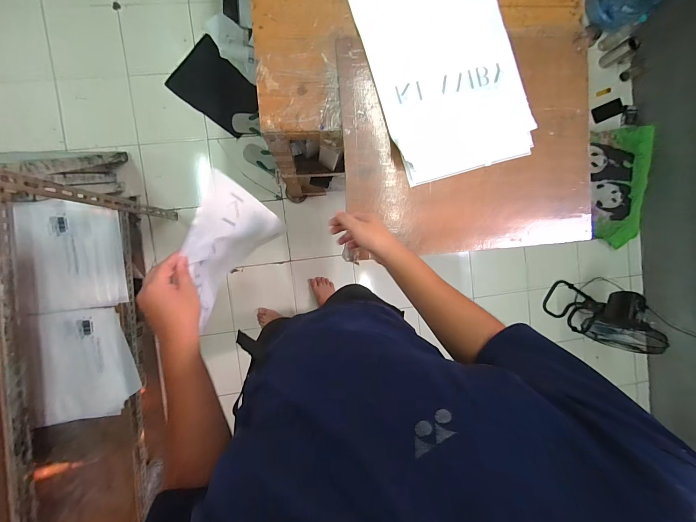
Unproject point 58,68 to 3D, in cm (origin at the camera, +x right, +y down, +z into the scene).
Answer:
(-128.7, -85.4, 135.2)

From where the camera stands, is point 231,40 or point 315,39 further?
point 231,40

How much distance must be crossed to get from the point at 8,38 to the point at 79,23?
30.7cm

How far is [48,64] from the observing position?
1348mm

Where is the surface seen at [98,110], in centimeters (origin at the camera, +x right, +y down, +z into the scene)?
(-113.8, -68.8, 138.6)

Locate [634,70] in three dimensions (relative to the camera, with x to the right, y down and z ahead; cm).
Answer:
(152.2, -101.2, 161.7)

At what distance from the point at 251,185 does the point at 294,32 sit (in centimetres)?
91.8

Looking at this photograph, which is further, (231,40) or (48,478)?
(231,40)

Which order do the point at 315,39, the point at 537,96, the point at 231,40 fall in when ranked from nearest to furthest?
the point at 315,39, the point at 537,96, the point at 231,40

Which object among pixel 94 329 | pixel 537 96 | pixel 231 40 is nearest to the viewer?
pixel 537 96

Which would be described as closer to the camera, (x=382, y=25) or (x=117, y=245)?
(x=382, y=25)

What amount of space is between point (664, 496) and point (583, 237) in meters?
0.713

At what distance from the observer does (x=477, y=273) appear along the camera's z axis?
5.458 feet

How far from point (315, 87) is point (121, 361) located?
41.80 inches

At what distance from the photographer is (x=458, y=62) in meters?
0.671

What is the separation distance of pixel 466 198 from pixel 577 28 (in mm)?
475

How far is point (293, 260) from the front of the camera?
1.482 metres

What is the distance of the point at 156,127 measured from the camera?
140.6cm

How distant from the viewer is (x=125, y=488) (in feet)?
3.629

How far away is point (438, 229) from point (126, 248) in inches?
39.79

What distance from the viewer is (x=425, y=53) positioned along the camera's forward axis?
66.6 cm

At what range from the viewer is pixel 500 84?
683 mm

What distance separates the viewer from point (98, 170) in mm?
1207
